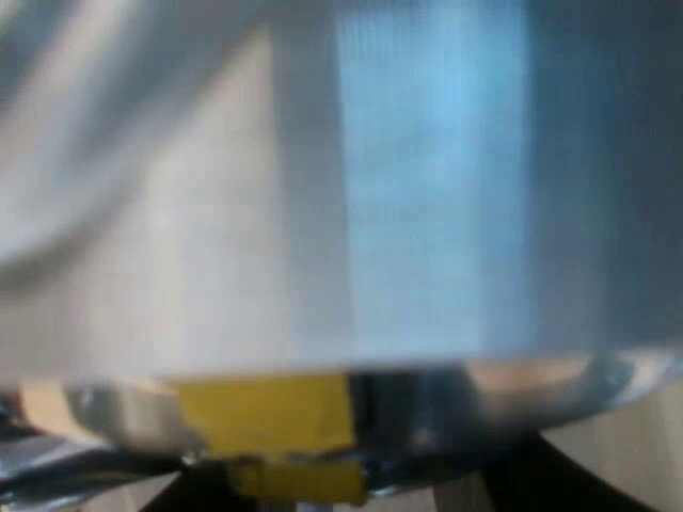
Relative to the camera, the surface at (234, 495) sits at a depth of 7 centimetres.
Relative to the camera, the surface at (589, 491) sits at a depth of 7 centimetres.
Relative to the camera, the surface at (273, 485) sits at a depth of 7 centimetres.
